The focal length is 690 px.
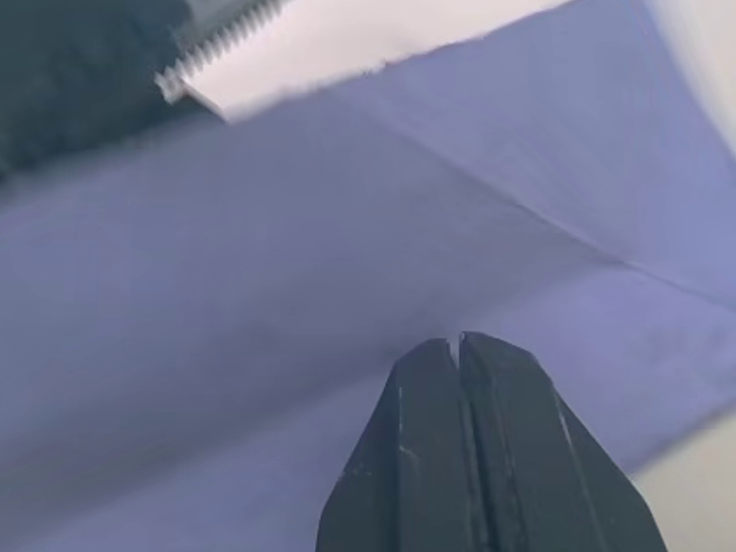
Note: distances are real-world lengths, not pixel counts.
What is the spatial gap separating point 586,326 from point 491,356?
0.030m

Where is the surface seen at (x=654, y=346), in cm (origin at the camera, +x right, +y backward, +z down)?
(4.4, -10.3, 1.1)

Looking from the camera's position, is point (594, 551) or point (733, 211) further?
point (733, 211)

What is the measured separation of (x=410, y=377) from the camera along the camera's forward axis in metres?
0.075

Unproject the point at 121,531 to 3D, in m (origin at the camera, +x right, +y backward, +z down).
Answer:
(-0.033, -0.094, 0.035)

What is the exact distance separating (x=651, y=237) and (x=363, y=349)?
0.051 metres

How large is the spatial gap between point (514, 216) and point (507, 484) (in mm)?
52

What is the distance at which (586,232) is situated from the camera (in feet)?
0.354

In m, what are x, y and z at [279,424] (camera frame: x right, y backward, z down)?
(-0.012, -0.096, 0.021)

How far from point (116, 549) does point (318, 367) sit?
36 millimetres

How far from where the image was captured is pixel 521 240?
0.105 metres

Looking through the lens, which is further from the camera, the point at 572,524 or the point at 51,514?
the point at 51,514

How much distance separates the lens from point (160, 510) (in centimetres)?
9.4

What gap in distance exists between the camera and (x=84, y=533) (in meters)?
0.094

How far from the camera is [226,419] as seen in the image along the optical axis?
0.312 feet

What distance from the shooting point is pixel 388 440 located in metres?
0.067

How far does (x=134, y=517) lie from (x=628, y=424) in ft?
0.232

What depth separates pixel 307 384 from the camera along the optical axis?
95 millimetres

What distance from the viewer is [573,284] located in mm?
105
